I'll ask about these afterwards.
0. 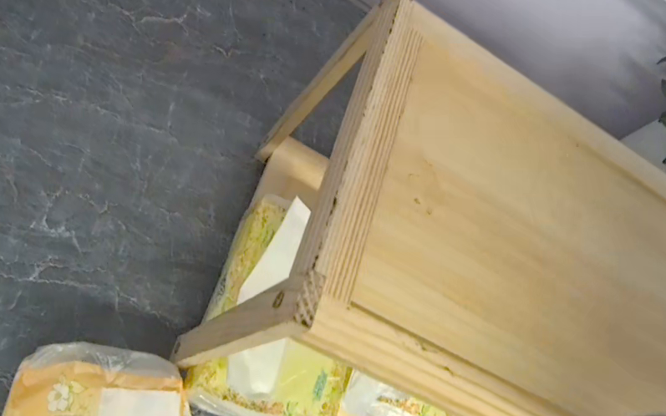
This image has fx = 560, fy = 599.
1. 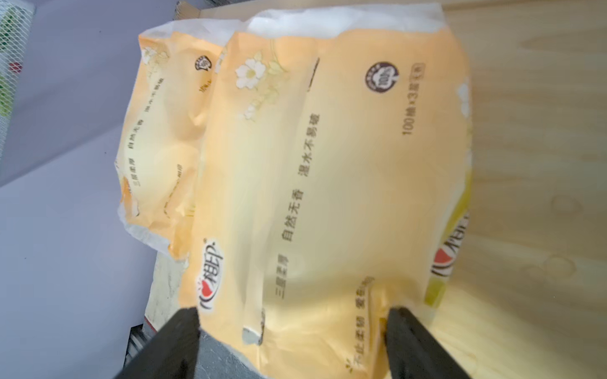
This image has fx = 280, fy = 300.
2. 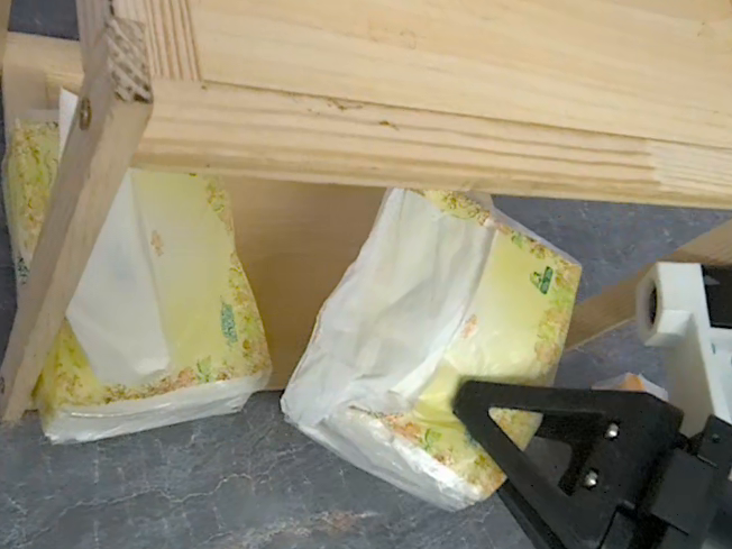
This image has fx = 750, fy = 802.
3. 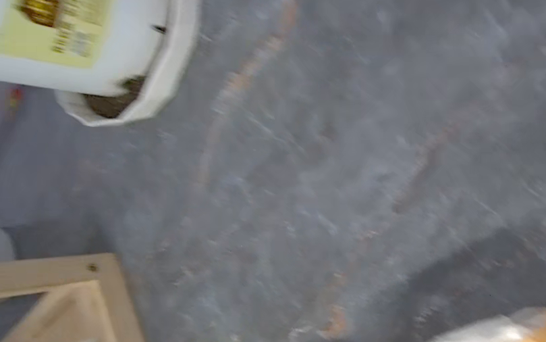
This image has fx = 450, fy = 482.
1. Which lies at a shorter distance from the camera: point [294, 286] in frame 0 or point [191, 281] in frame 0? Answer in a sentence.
Point [294, 286] in frame 0 is in front.
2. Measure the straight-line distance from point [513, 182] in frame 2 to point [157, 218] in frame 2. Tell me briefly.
Best guess: 17.0 centimetres.
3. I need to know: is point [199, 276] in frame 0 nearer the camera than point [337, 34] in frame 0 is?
yes
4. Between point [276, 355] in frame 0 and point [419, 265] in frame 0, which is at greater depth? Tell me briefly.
Farther: point [276, 355] in frame 0
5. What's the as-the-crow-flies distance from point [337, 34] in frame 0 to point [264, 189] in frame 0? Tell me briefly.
Roughly 18.5 centimetres.
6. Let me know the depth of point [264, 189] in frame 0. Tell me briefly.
45.0 centimetres.
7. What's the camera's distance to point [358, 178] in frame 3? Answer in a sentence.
I'd estimate 23.4 centimetres.
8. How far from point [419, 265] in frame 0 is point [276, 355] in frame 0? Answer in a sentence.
That's roughly 15.3 centimetres.
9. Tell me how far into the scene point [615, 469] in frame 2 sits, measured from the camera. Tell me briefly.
About 29.1 centimetres.
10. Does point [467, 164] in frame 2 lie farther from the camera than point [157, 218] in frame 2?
no
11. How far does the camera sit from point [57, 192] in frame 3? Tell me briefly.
Somewhere near 44.4 centimetres.
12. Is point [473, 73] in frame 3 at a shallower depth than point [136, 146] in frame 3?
yes
